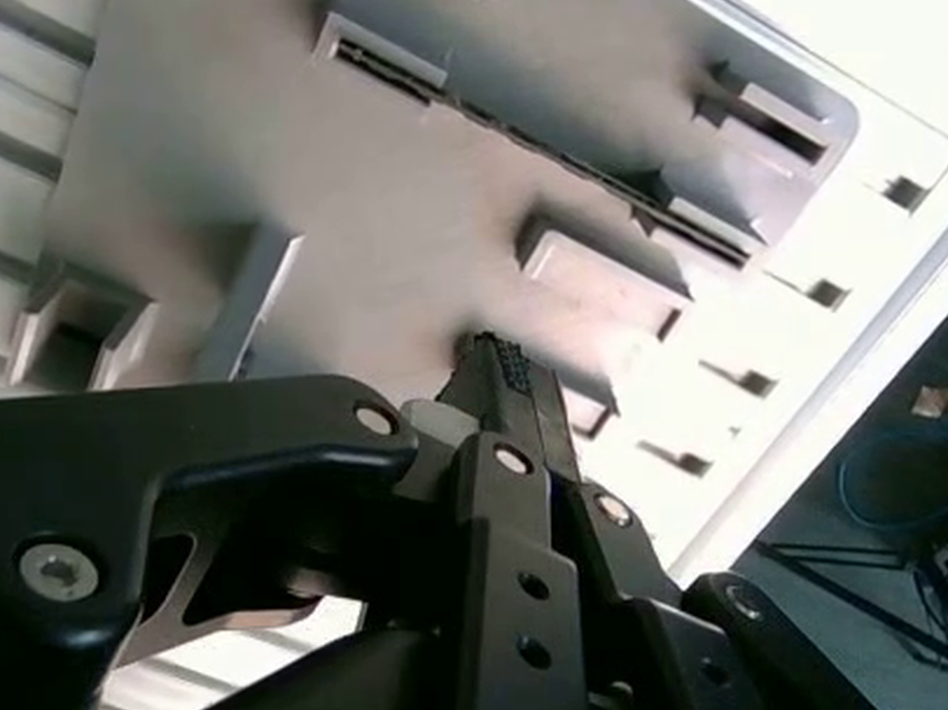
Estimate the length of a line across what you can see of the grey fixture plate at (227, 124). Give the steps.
True size ≈ 23.3 cm
Edge pixels: (68, 150), (844, 150)
Size in pixels = 844 - 68 = 776 px
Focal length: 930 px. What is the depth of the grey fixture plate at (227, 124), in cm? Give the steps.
Depth = focal length * true size / size in pixels = 930 * 23.3 / 776 = 27.9 cm
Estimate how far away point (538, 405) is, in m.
0.15
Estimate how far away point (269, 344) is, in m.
0.32
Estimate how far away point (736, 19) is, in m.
0.27
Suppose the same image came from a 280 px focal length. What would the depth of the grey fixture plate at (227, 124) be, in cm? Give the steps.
Depth = focal length * true size / size in pixels = 280 * 23.3 / 776 = 8.4 cm
